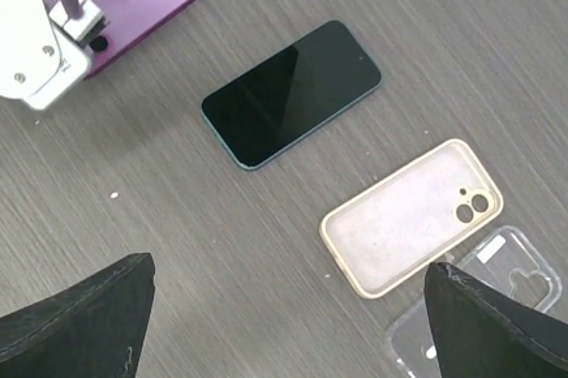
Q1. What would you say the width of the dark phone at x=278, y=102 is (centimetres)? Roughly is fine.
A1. approx. 7 centimetres

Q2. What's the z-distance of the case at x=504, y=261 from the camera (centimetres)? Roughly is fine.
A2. approx. 43 centimetres

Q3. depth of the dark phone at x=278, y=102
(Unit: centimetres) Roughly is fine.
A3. approx. 41 centimetres

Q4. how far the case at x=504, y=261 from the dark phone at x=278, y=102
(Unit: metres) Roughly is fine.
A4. approx. 0.23 metres

